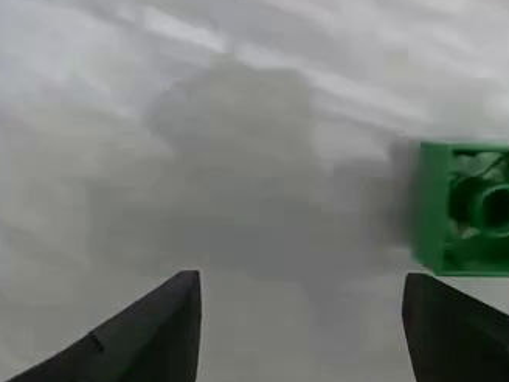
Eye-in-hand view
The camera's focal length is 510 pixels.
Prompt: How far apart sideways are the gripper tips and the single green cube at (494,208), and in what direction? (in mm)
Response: Right: 48 millimeters.

